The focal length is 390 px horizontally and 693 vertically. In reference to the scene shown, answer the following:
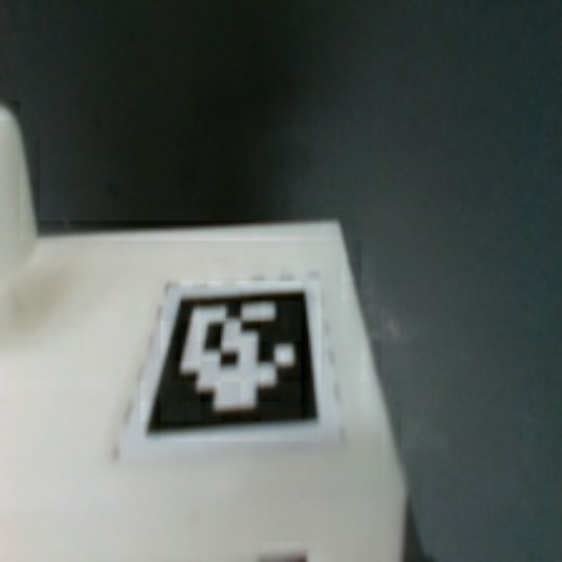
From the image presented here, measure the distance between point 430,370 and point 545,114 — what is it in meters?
0.06

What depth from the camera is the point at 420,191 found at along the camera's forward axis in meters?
0.13

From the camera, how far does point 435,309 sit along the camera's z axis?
136 millimetres

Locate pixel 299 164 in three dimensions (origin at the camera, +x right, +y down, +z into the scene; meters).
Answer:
(0.005, -0.020, 0.122)

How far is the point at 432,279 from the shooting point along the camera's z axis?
0.437 ft

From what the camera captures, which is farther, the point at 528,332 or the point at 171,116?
the point at 528,332

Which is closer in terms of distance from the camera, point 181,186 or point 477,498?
point 181,186

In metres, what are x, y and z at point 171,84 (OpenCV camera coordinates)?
(-0.033, -0.031, 0.115)

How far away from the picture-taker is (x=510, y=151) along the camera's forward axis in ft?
0.41

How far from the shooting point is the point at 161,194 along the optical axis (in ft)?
0.40

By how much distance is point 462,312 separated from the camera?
0.448 ft

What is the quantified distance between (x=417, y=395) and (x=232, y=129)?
0.09 meters

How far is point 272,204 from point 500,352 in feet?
0.28

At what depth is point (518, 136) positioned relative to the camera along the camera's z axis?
12.2 cm

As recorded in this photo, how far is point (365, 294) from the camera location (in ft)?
0.44

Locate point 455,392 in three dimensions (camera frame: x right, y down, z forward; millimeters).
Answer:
(62, 24, 145)

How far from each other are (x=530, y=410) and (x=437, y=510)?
40 mm

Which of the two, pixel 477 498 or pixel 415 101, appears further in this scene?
pixel 477 498

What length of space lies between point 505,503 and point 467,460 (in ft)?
0.07

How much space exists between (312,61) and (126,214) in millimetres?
63

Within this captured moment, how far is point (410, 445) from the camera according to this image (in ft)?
0.49
